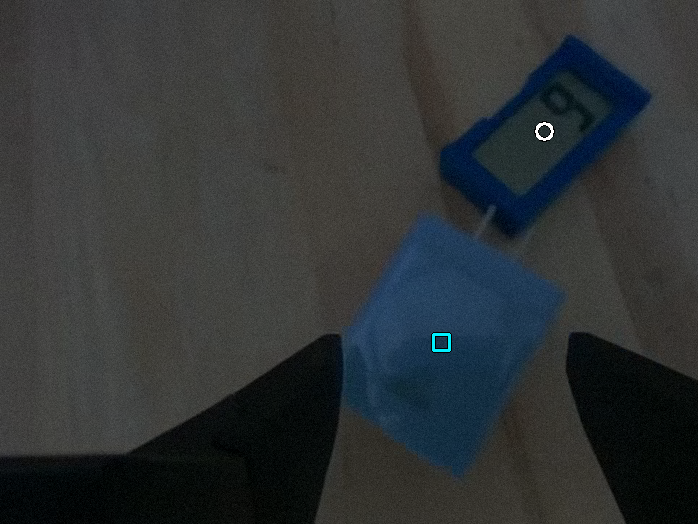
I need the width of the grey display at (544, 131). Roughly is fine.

2 cm.

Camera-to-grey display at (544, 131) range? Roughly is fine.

15 cm.

